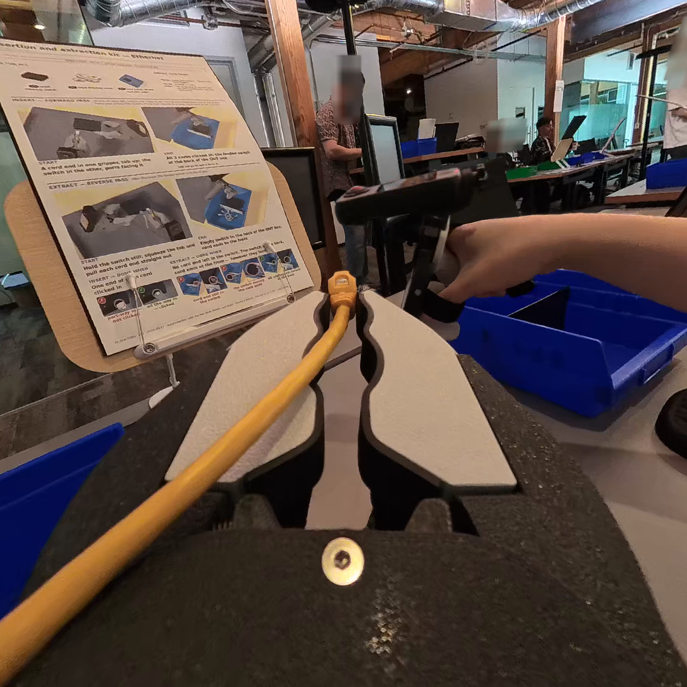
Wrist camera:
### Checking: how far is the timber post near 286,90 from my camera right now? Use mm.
2762 mm, roughly.

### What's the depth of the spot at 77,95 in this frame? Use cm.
About 42.1 cm from the camera.

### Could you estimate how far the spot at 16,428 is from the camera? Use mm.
It's about 2066 mm away.

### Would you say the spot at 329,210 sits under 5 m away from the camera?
Yes.

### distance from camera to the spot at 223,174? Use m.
It's about 0.479 m away.

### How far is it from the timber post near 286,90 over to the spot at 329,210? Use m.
I'd say 1.024 m.

